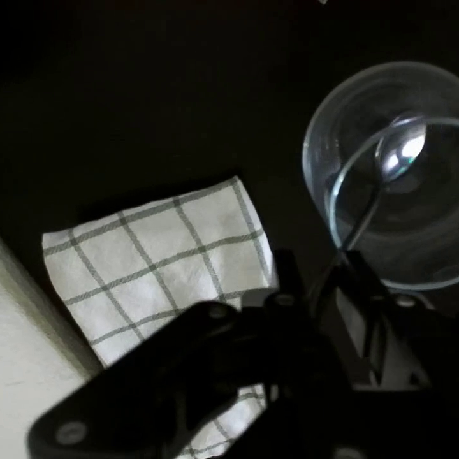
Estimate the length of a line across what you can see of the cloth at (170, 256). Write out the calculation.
Real size ≈ 14.2 cm
Opposite edges: (66, 304), (258, 217)
Apparent size = √((258 - 66)² + (304 - 217)²) = 211 px
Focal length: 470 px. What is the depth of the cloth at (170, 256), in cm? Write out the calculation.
Depth = focal length · real size / apparent size = 470 · 14.2 / 211 = 31.6 cm
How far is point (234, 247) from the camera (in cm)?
30.0
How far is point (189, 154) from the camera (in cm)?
29.1
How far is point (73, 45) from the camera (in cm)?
27.2
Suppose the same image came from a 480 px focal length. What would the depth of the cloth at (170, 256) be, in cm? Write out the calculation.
Depth = focal length · real size / apparent size = 480 · 14.2 / 211 = 32.3 cm
